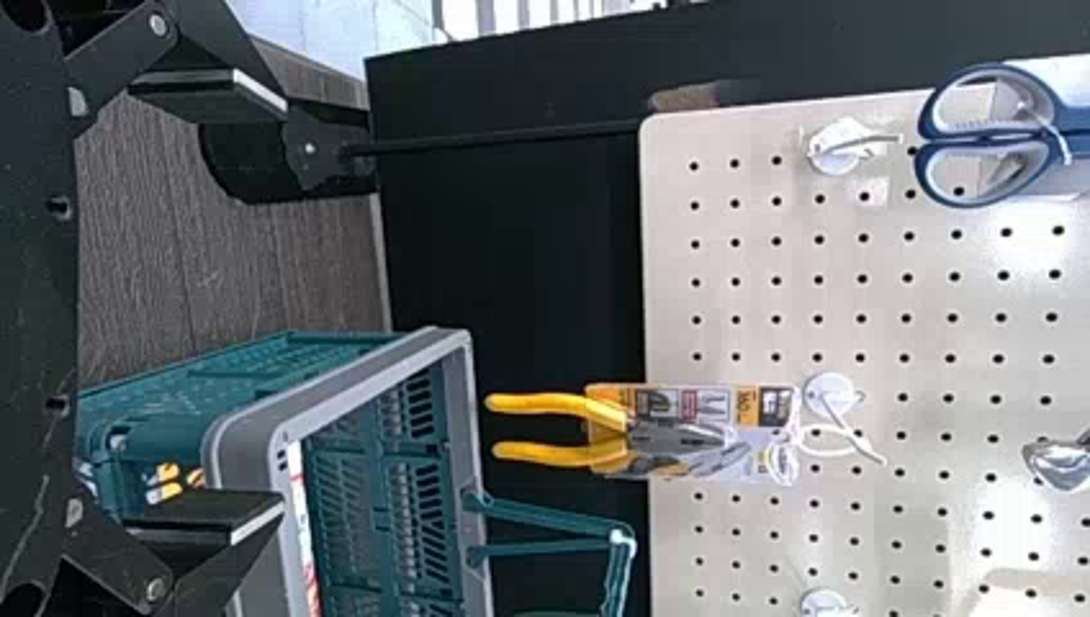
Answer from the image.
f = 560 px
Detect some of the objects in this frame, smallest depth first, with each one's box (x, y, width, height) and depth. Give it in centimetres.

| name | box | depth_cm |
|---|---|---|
| blue-handled scissors | [915, 64, 175, 144] | 28.2 |
| white hook | [807, 118, 95, 57] | 36.9 |
| yellow-handled pliers | [486, 393, 239, 75] | 37.2 |
| white pegboard | [640, 93, 450, 524] | 38.6 |
| white hook | [797, 373, 90, 92] | 41.0 |

